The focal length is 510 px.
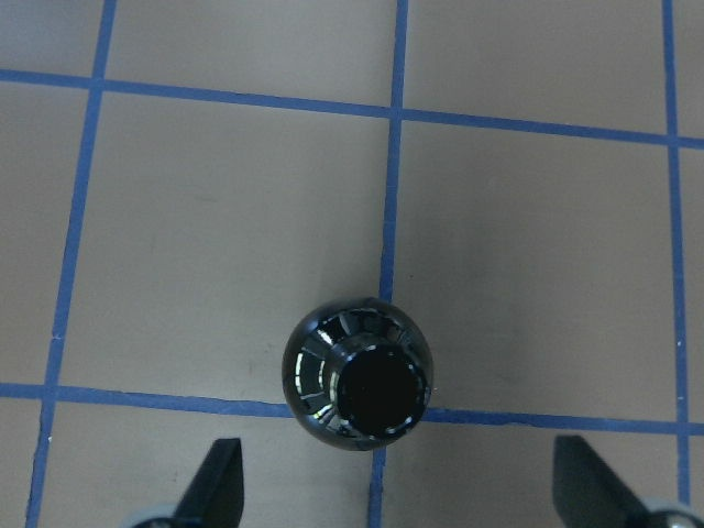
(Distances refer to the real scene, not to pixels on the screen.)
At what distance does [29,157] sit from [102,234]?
0.08 metres

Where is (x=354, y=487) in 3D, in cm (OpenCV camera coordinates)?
(-0.2, 16.6, 37.5)

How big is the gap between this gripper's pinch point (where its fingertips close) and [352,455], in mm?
235

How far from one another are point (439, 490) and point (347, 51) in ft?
1.17

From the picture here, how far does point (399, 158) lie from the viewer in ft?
1.36

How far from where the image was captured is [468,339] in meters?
0.40

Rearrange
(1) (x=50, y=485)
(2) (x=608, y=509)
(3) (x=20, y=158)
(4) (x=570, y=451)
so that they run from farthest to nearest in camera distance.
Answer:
1. (3) (x=20, y=158)
2. (1) (x=50, y=485)
3. (4) (x=570, y=451)
4. (2) (x=608, y=509)

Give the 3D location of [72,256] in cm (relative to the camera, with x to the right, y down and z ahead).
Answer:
(-21.5, -0.5, 38.3)

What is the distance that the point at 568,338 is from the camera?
406 mm

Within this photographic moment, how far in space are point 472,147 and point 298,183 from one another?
5.78 inches

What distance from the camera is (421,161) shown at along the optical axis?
417 mm

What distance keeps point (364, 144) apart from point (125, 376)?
0.838 feet

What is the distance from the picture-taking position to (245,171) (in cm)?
40.4

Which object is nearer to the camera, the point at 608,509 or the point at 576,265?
the point at 608,509

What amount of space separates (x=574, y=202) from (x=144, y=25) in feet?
1.25

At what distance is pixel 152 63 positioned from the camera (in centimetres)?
41.0

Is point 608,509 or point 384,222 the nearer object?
point 608,509

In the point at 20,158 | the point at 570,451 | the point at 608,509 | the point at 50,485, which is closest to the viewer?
the point at 608,509

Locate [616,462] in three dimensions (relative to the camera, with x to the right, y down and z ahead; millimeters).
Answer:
(202, 155, 394)

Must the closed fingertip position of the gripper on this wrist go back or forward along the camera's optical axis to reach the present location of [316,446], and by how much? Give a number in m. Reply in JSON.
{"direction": "forward", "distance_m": 0.217}

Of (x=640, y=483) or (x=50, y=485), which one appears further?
(x=640, y=483)

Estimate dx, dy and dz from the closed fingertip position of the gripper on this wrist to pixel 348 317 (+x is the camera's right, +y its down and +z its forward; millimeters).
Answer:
(-16, -34, 69)

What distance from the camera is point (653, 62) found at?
44.8 centimetres

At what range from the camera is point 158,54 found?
1.349 feet

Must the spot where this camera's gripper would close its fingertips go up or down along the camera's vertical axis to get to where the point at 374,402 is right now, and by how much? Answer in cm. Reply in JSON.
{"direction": "up", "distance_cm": 2.0}

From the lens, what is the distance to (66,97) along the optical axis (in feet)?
1.31

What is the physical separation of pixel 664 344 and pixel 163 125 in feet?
1.44
